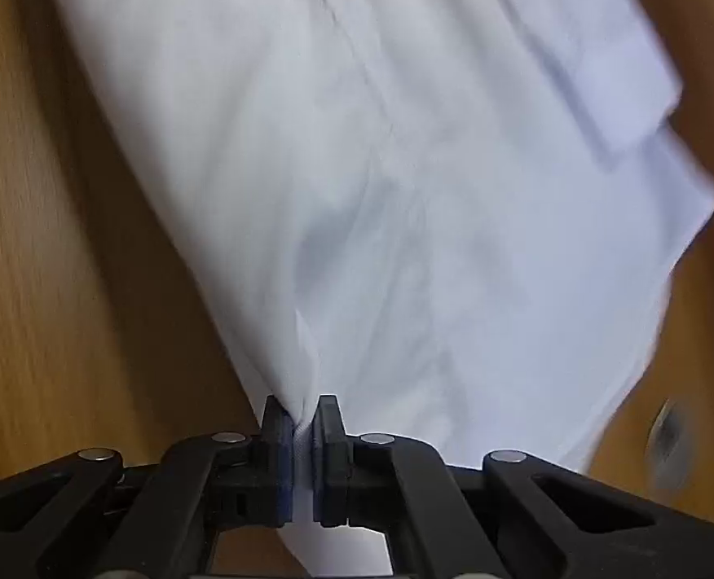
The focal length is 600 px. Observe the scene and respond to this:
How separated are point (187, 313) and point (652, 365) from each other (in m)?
0.254

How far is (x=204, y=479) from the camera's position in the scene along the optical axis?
0.080 m

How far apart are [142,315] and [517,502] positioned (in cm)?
13.0

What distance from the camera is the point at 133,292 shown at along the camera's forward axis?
0.172 m

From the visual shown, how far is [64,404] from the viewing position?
0.154 meters

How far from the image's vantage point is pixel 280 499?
95 mm

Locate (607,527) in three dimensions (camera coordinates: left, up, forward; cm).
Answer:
(-3.5, -3.2, 7.4)

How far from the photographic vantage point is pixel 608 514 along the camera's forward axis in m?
0.075

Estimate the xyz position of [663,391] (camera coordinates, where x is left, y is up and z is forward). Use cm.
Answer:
(-17.5, -5.8, 31.2)

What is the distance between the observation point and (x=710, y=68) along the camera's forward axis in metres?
0.366

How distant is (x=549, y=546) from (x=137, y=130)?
13.4 cm

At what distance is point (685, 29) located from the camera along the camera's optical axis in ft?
1.220

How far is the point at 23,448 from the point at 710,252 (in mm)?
421

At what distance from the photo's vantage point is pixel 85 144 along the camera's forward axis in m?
0.172

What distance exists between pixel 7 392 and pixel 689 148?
1.441ft

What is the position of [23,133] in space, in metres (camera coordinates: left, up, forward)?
(0.099, 0.047, 0.159)

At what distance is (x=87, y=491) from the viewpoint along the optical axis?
0.241 ft

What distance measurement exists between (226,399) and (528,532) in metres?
0.128
